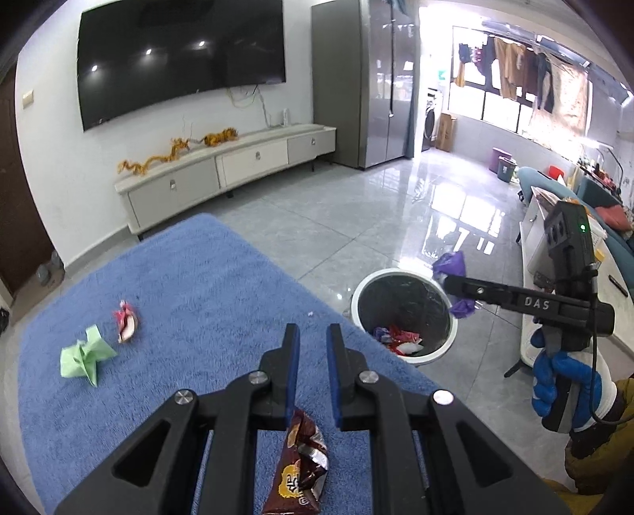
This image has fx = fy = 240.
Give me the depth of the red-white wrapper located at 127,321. 10.1 inches
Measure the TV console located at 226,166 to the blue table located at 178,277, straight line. 51.1 inches
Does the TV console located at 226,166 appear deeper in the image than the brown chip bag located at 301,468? Yes
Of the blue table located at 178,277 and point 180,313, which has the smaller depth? Point 180,313
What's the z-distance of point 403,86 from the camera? 71.7 inches
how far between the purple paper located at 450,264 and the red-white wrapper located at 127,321 15.7 inches
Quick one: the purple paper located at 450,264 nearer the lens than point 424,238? Yes
